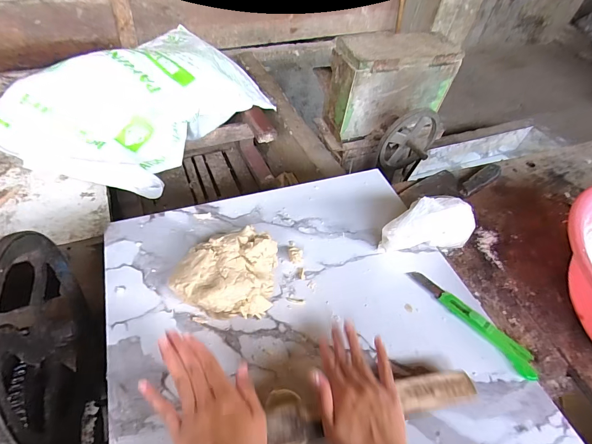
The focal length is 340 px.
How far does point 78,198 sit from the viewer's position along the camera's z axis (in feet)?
2.70

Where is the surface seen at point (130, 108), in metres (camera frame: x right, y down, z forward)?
(-0.419, -0.287, 0.858)

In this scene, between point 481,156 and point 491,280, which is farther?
point 481,156

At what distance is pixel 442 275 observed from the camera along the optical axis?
0.53 meters

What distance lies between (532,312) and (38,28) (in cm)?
155.3

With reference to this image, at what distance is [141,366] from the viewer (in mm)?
406

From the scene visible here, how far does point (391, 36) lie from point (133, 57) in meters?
0.70

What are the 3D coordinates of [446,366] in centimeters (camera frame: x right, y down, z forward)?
(19.6, 18.8, 44.1)

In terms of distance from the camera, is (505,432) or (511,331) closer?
(505,432)

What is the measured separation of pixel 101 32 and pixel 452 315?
141.3cm

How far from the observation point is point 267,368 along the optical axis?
0.42 m

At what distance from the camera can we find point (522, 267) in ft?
1.81

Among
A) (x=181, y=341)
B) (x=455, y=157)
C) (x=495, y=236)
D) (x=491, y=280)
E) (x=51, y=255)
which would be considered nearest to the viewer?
(x=181, y=341)

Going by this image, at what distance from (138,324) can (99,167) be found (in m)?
0.55

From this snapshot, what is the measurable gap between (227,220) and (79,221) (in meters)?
0.44

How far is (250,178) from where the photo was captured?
116.4 centimetres

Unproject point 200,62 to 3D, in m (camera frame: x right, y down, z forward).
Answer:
(-0.259, -0.434, 0.923)

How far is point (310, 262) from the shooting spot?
1.701 feet

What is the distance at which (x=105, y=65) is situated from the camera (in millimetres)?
839

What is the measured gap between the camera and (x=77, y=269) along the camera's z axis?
0.76 meters

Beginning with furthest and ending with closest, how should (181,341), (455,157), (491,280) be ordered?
(455,157)
(491,280)
(181,341)

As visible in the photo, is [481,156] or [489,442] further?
[481,156]

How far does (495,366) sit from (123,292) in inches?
19.75
